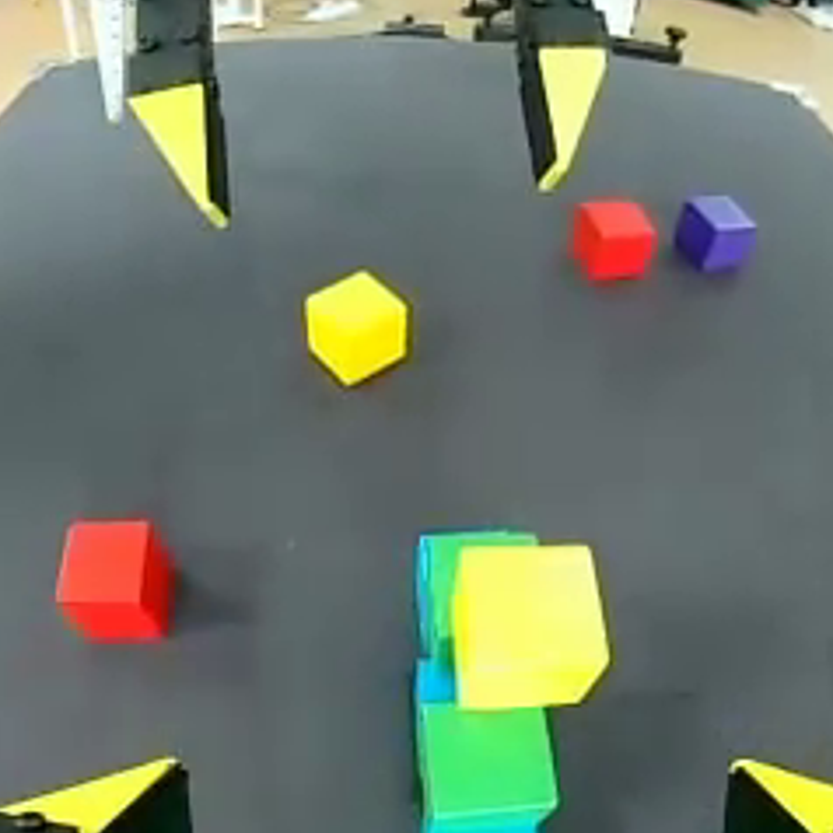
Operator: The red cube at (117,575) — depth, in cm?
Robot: 21.6cm
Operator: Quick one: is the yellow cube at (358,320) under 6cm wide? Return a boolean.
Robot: True
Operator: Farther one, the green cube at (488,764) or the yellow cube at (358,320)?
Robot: The yellow cube
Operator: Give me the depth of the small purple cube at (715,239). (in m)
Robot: 0.359m
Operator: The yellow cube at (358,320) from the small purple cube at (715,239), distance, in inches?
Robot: 7.8in
